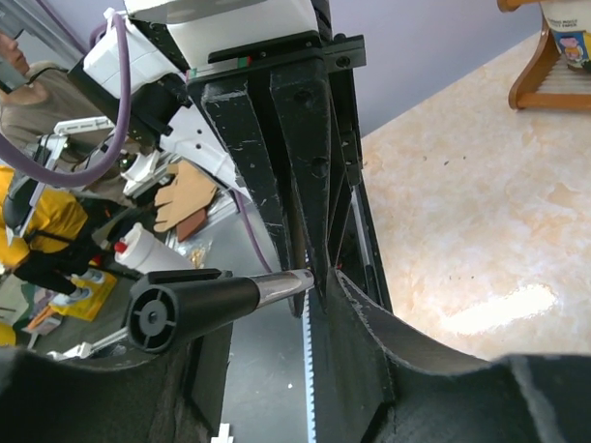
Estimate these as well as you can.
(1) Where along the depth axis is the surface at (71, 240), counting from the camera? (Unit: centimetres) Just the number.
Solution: 240.4
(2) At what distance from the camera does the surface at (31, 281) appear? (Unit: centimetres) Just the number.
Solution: 255.2
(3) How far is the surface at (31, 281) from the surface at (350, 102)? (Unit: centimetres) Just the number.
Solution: 303.8
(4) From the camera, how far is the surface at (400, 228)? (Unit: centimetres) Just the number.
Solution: 58.9
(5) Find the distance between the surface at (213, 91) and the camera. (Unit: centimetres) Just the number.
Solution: 15.7
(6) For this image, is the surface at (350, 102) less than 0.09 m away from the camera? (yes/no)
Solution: No
